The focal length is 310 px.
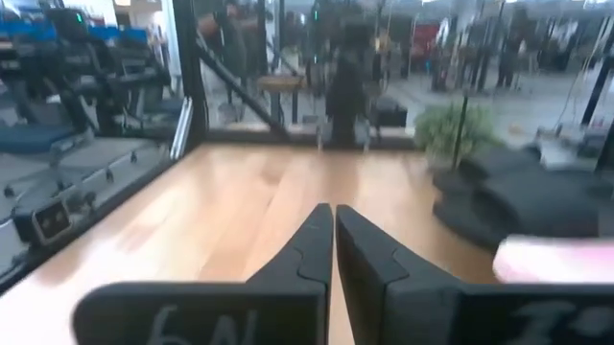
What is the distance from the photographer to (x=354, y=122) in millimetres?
731

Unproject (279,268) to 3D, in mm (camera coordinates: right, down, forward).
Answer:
(-5, 19, 61)

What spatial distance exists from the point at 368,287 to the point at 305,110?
711 mm

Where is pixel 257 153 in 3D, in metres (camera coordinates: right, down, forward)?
(-0.114, -0.040, 0.718)

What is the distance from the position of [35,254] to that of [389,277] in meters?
0.461

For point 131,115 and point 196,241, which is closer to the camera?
point 196,241

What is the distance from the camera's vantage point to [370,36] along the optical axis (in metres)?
0.589

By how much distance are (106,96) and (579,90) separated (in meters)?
4.512

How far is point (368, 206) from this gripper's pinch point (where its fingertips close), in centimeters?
39.9

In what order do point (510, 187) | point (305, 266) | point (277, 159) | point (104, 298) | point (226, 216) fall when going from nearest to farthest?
point (104, 298), point (305, 266), point (510, 187), point (226, 216), point (277, 159)

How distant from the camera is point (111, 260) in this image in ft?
1.227

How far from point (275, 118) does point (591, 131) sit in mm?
3950

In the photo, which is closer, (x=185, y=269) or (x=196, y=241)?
(x=185, y=269)

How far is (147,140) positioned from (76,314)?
0.881 m

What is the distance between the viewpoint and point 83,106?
2.530 ft

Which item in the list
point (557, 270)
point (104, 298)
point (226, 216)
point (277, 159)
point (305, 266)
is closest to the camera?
point (104, 298)

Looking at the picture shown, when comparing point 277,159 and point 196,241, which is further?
point 277,159

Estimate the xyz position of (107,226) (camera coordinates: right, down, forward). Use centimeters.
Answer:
(-28.5, 8.0, 44.2)

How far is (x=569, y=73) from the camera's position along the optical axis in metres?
3.547

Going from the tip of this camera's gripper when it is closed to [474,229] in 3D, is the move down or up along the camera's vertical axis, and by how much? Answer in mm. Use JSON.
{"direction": "down", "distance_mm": 40}

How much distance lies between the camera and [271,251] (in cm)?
39.2

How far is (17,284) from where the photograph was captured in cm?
33.9

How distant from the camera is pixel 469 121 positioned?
21.83 inches

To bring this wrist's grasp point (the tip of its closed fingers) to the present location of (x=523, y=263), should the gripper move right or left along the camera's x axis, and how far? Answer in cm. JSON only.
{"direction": "right", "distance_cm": 16.6}

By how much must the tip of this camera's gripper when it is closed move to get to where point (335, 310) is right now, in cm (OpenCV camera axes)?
(1.7, 11.9, 19.9)

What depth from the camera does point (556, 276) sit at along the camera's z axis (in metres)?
0.234

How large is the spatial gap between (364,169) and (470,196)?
0.920ft
